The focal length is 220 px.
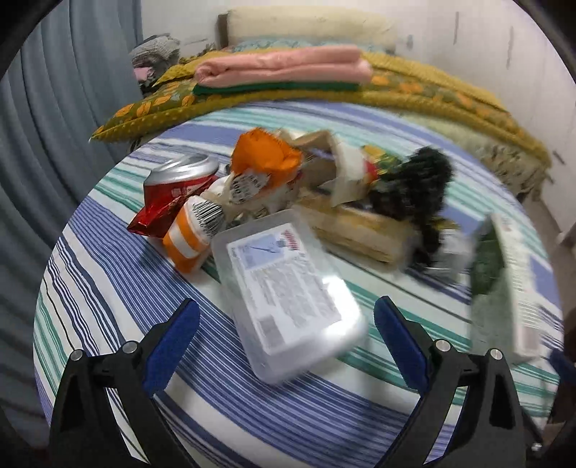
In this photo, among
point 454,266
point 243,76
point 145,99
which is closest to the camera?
point 454,266

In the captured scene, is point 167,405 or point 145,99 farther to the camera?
point 145,99

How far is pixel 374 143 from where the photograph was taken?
261mm

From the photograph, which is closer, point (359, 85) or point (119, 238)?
point (119, 238)

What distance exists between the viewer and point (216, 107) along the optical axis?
1.140ft

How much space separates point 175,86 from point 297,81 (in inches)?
12.48

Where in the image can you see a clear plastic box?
(288, 302)

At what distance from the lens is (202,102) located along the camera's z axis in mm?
339

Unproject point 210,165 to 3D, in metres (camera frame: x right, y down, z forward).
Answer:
(-0.058, -0.056, 0.152)

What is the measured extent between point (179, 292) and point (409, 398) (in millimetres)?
169

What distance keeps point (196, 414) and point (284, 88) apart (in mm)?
475

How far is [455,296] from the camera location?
13.1 centimetres

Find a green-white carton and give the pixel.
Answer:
(508,280)

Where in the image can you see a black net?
[414,187]

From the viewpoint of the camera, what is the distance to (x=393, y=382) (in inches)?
3.99

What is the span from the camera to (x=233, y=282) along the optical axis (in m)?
0.112

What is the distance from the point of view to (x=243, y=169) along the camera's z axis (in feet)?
0.394

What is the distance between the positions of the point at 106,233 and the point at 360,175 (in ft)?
0.824

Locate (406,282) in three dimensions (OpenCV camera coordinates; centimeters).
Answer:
(8.7, 3.1, 14.2)

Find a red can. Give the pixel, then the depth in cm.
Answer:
(176, 180), 13.2 cm

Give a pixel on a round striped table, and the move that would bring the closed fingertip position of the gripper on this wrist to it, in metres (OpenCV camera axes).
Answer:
(108, 259), offset (-0.169, -0.017, 0.026)

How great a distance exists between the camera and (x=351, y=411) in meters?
0.093
